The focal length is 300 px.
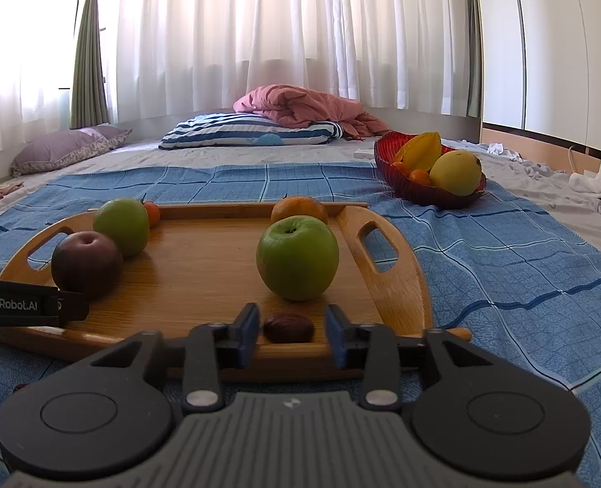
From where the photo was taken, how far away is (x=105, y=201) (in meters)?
0.425

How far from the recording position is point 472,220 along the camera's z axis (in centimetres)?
39.1

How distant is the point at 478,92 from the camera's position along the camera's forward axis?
1.426m

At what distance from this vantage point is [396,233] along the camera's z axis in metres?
0.257

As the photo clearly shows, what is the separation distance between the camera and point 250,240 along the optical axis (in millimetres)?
312

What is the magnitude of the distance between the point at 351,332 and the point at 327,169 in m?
0.541

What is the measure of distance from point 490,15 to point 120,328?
1.922 meters

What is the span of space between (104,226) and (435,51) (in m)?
1.880

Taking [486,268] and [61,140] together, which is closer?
[486,268]

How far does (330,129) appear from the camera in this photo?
1.077 meters

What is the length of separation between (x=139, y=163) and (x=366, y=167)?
69.7 cm

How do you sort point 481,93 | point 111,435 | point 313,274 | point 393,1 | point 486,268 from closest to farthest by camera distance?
point 111,435 → point 313,274 → point 486,268 → point 393,1 → point 481,93

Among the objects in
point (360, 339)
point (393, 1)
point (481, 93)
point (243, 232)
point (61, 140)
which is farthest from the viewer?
point (481, 93)

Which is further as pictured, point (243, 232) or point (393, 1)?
point (393, 1)

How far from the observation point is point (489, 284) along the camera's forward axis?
23.5cm

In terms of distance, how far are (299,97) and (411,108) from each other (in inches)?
33.51

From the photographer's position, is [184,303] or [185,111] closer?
[184,303]

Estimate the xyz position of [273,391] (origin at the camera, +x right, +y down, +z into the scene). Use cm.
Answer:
(-1.4, 8.0, 15.3)

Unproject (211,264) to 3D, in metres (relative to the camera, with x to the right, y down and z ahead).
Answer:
(-0.079, 0.018, 0.267)

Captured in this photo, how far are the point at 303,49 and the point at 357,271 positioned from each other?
62.20 inches

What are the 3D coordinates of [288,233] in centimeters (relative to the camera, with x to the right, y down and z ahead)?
(-0.8, -0.7, 20.4)

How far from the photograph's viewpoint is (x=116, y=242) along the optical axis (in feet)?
0.798

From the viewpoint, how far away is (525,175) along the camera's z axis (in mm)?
708
